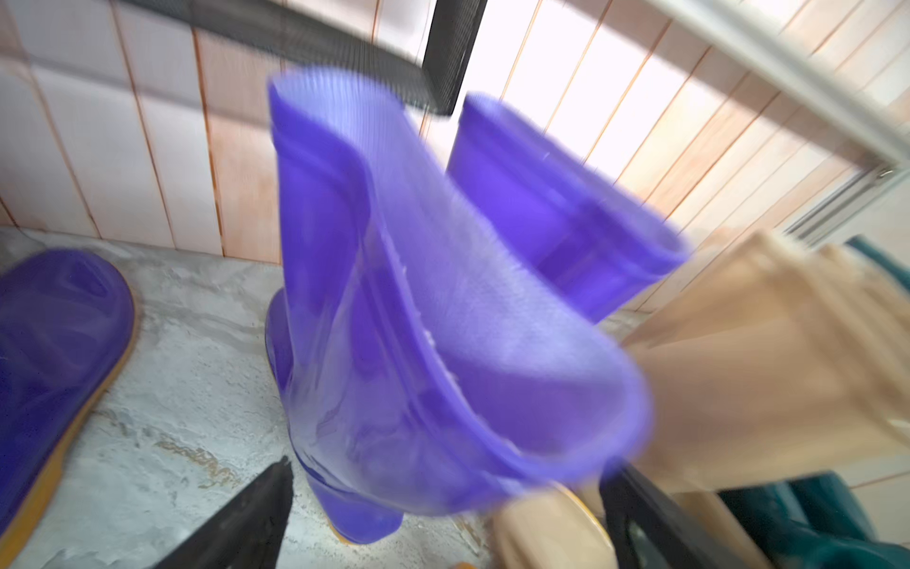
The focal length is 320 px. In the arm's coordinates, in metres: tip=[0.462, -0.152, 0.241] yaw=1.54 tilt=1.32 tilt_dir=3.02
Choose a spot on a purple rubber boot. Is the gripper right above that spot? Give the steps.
Purple rubber boot: at (86, 307)
Where the gripper would land: below the picture
Offset right in the picture ≈ -0.239 m
Offset up in the picture ≈ 0.141 m
Picture right, in the arm's axes = (cos(yaw), sin(yaw)) = (cos(1.54), sin(1.54)) = (0.031, 1.000)
Picture up, in the arm's axes = (-sin(yaw), cos(yaw)) = (-1.000, 0.031)
Move = offset right · picture right + offset up · picture up = -0.239 · (0.031, 1.000) + 0.141 · (-1.000, 0.031) = (-0.148, -0.235) m
Goal = tip + move = (0.462, -0.152) + (-0.148, -0.235) = (0.314, -0.387) m
Length of the move = √((-0.148)² + (-0.235)²) = 0.278 m
Lined up (within 0.02 m)? 0.278 ≥ 0.02, so no
